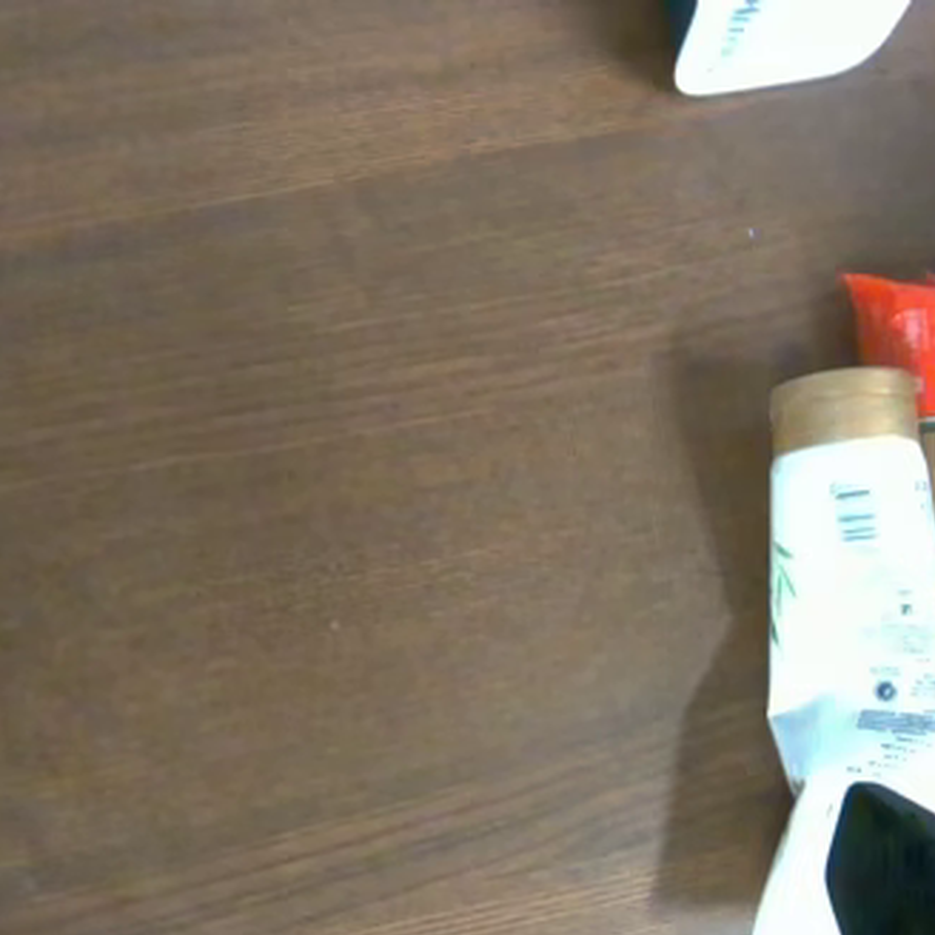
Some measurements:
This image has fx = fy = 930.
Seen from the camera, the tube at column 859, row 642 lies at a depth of 0.31 m.
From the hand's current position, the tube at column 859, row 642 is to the right.
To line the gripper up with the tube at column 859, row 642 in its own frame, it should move 0.16 m to the right and 0.10 m down.
